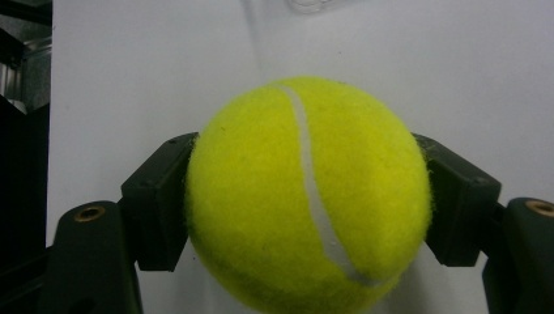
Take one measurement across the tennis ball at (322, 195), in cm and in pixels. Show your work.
Actual size ≈ 6.3 cm
Opposite edges: (186, 195), (429, 195)
Size in the image = 429 - 186 = 243 px
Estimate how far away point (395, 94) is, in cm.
12.7
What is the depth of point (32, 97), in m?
1.03
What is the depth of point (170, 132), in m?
0.14
